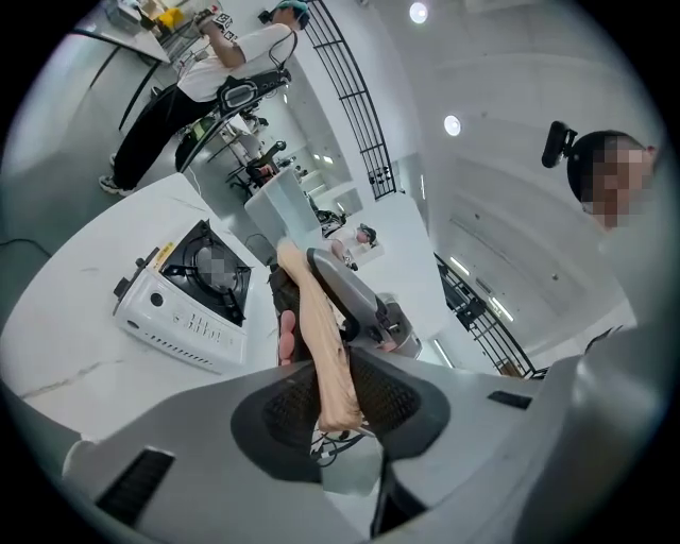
Prompt: Find a handle. Give the pixel, then the depth in meters.
Response: (325,350), 0.1 m

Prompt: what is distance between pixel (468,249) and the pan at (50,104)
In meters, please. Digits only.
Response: no pan visible

Prompt: Give me the range from the camera to the stove at (198,292). In meters, please. Digits only.
Response: 0.3

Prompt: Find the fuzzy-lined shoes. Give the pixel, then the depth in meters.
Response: not in view

